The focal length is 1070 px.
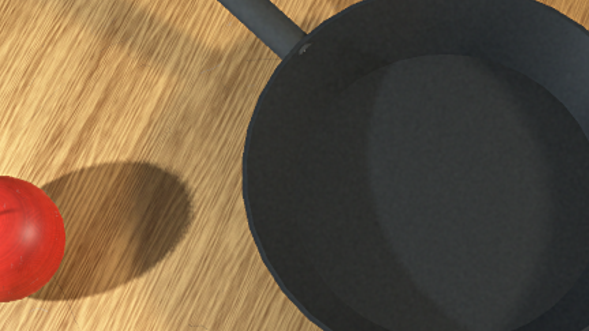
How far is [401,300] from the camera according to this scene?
62.0cm

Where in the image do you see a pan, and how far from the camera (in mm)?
(435,164), 650 mm

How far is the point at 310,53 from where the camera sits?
0.647 meters

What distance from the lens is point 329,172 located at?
653 mm

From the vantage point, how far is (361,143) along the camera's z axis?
0.659 meters

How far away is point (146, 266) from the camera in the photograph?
0.644 m
